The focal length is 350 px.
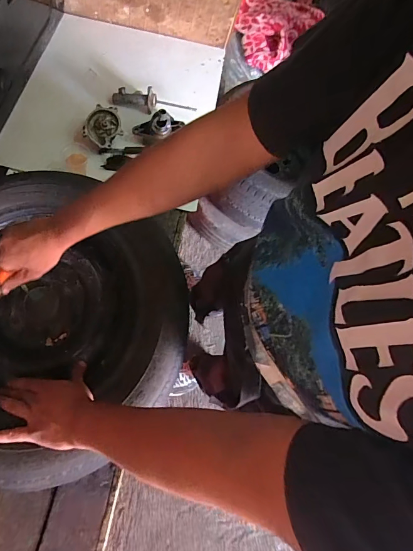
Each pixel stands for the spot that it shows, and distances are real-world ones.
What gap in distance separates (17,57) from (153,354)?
2.938 feet

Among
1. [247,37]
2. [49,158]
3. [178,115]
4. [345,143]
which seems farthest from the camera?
[247,37]

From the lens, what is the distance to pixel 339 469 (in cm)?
26.5

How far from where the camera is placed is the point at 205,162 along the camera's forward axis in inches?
15.22

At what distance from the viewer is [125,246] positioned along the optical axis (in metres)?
0.686

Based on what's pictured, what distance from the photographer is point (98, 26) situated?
98.7 centimetres

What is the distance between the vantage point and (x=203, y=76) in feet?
3.325

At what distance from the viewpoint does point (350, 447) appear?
0.269m

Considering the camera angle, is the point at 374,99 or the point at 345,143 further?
the point at 345,143

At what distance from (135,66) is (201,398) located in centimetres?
119.0

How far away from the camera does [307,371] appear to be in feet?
1.076

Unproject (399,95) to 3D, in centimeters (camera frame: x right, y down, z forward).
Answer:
(12.6, -12.5, 25.0)

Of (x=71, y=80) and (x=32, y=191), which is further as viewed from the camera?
(x=71, y=80)

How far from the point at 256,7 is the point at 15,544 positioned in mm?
2105

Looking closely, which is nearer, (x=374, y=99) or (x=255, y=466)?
(x=374, y=99)

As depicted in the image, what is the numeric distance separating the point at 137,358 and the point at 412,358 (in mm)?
431

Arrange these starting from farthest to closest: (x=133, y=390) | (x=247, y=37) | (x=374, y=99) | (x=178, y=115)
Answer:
1. (x=247, y=37)
2. (x=178, y=115)
3. (x=133, y=390)
4. (x=374, y=99)

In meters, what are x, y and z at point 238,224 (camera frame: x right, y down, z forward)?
(0.108, -0.223, 1.426)

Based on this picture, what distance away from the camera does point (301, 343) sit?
1.111 ft

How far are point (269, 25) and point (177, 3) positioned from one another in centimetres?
85.6

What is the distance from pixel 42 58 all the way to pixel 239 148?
0.879 meters

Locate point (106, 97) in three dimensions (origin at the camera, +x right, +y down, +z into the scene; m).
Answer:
(-0.300, -0.547, 0.953)

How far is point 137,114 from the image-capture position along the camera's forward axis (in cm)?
90.9
